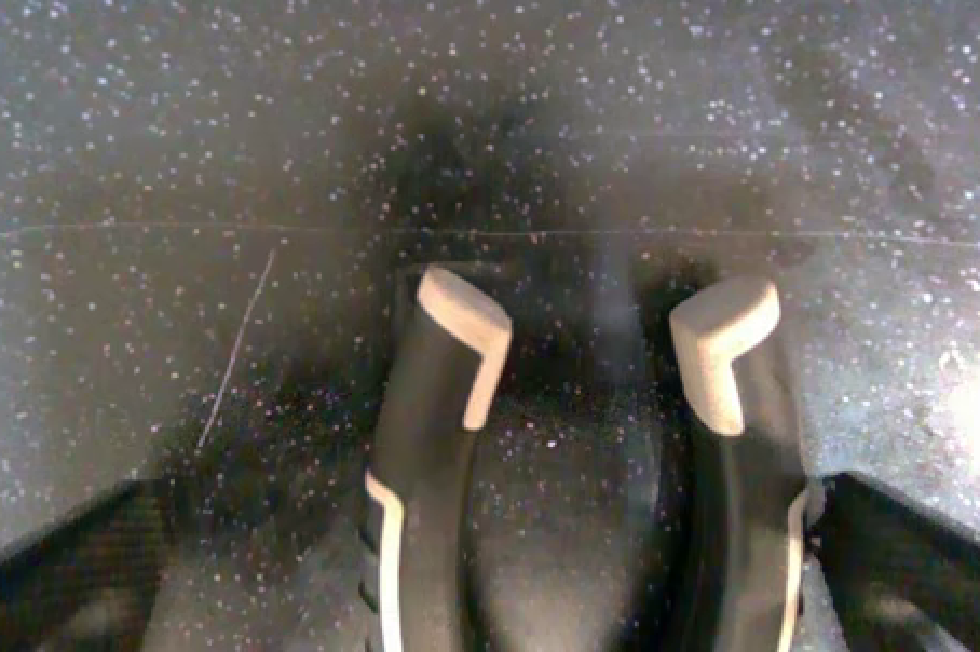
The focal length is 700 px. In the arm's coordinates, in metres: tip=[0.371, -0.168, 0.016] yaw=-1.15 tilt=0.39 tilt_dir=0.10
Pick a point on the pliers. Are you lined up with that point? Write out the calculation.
Pliers: at (430, 458)
Going straight down, the gripper lands at: (477, 524)
Offset right in the image ≈ -0.006 m
Offset up in the image ≈ 0.015 m
Image right, in the arm's axes = (cos(yaw), sin(yaw)) = (cos(-1.15), sin(-1.15)) = (0.408, -0.913)
Image up, in the arm's axes = (-sin(yaw), cos(yaw)) = (0.913, 0.408)
Move = offset right · image right + offset up · image up = -0.006 · (0.408, -0.913) + 0.015 · (0.913, 0.408) = (0.011, 0.012) m
Target = tip + move = (0.371, -0.168) + (0.011, 0.012) = (0.382, -0.156) m
Length of the move = √(0.011² + 0.012²) = 0.016 m
Lined up (within 0.02 m)? 0.016 < 0.02, so yes
